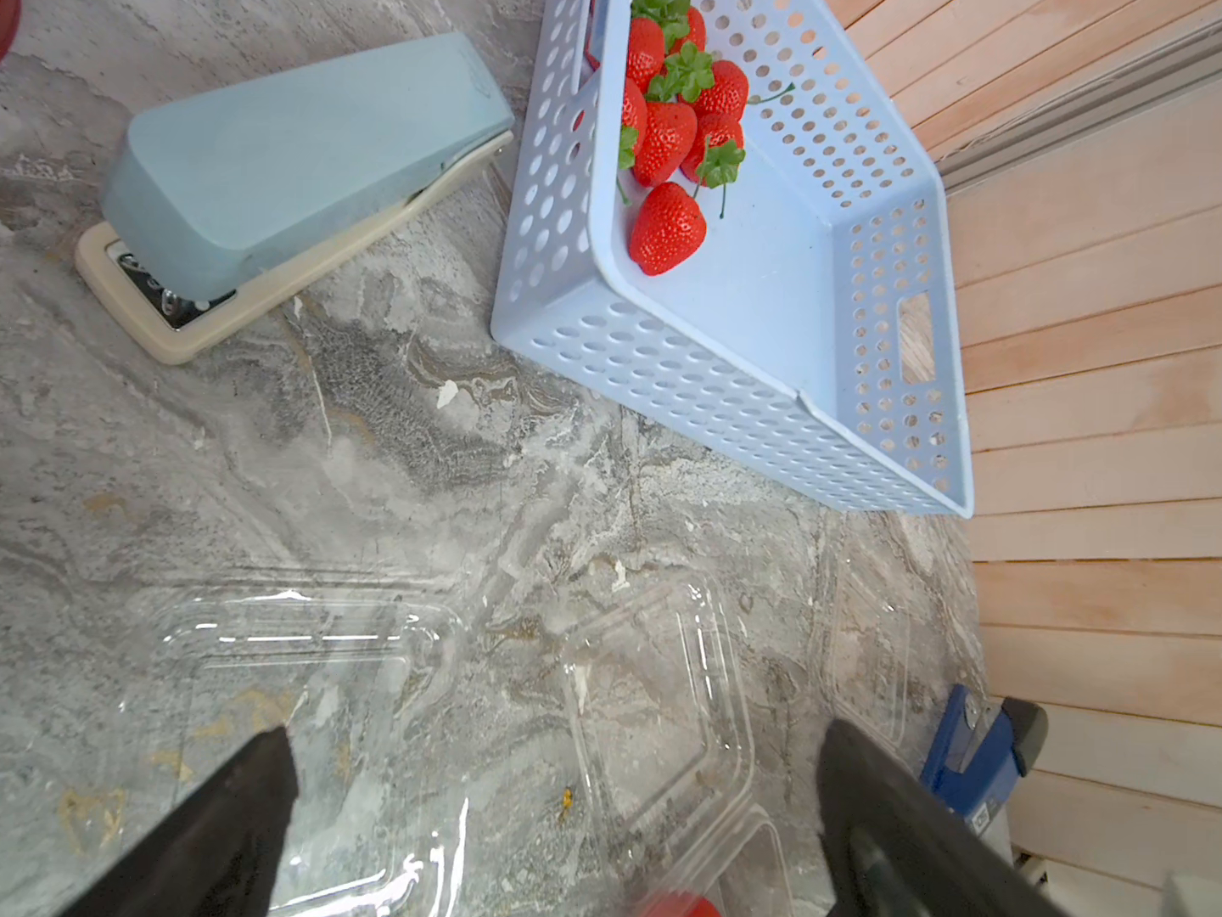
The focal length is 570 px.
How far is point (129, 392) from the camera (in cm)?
16.4
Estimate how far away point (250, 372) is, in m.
0.18
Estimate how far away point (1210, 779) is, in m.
0.50
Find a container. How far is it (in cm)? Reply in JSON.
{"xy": [797, 259], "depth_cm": 43.5}
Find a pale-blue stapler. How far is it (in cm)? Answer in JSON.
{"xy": [265, 174], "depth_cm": 13.6}
